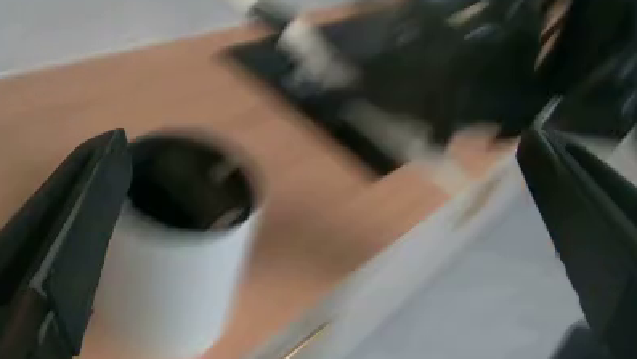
The spot at (119, 348) appears at a camera distance of 20.5 inches.
Seen from the camera, of the spot at (68, 29) and the spot at (114, 329) the further one is the spot at (68, 29).
Measured from the camera, the spot at (228, 88) is 38.0 inches away.
Looking through the camera, the spot at (252, 104) is about 37.5 inches away.
Of the two, the spot at (79, 108) and the spot at (284, 79), the one nearest the camera is the spot at (79, 108).
